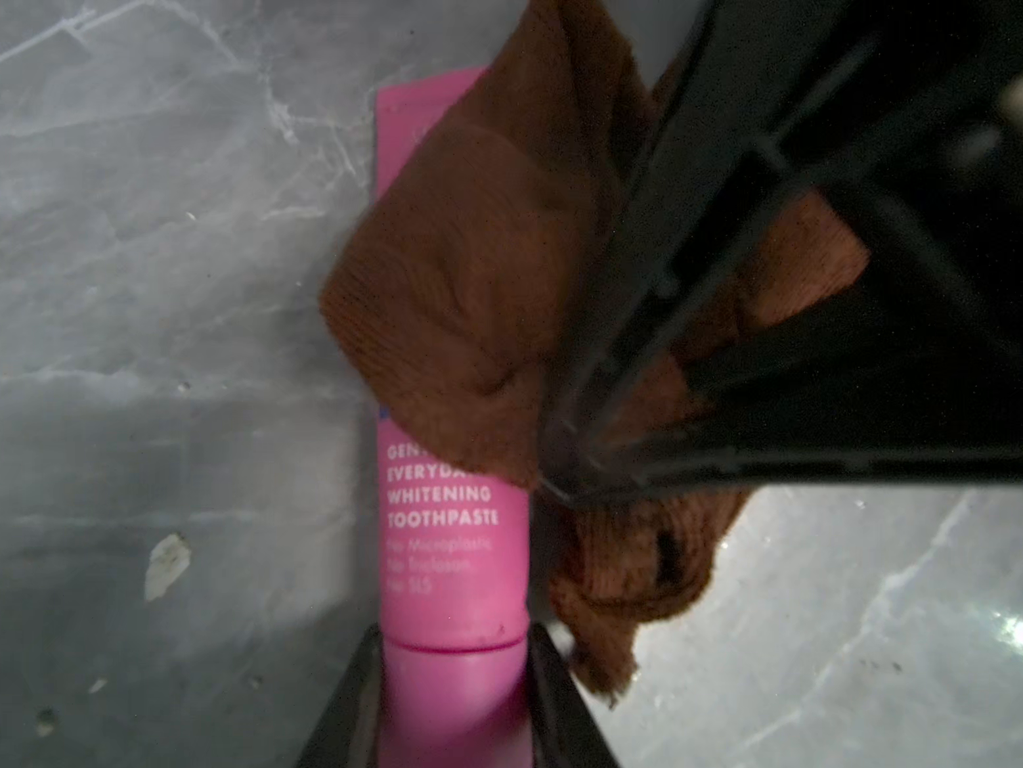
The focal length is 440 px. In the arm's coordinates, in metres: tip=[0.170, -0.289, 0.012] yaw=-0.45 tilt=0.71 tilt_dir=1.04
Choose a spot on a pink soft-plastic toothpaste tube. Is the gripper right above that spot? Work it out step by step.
Pink soft-plastic toothpaste tube: pixel (446, 560)
Spot straight below the gripper: (468, 644)
Offset right in the image ≈ -0.005 m
Offset up in the image ≈ 0.018 m
Image right, in the arm's axes = (cos(yaw), sin(yaw)) = (cos(-0.45), sin(-0.45)) = (0.900, -0.435)
Image up, in the arm's axes = (-sin(yaw), cos(yaw)) = (0.435, 0.900)
Move = offset right · image right + offset up · image up = -0.005 · (0.900, -0.435) + 0.018 · (0.435, 0.900) = (0.003, 0.018) m
Target = tip + move = (0.170, -0.289) + (0.003, 0.018) = (0.173, -0.271) m
Length of the move = √(0.003² + 0.018²) = 0.018 m
Lined up (within 0.02 m)? 0.018 < 0.02, so yes
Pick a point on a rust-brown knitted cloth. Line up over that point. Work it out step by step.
Rust-brown knitted cloth: pixel (467, 286)
Spot straight below the gripper: (468, 644)
Offset right in the image ≈ -0.001 m
Offset up in the image ≈ 0.065 m
Image right, in the arm's axes = (cos(yaw), sin(yaw)) = (cos(-0.45), sin(-0.45)) = (0.900, -0.435)
Image up, in the arm's axes = (-sin(yaw), cos(yaw)) = (0.435, 0.900)
Move = offset right · image right + offset up · image up = -0.001 · (0.900, -0.435) + 0.065 · (0.435, 0.900) = (0.027, 0.059) m
Target = tip + move = (0.170, -0.289) + (0.027, 0.059) = (0.197, -0.230) m
Length of the move = √(0.027² + 0.059²) = 0.065 m
Already lined up (within 0.02 m)? 0.065 ≥ 0.02, so no
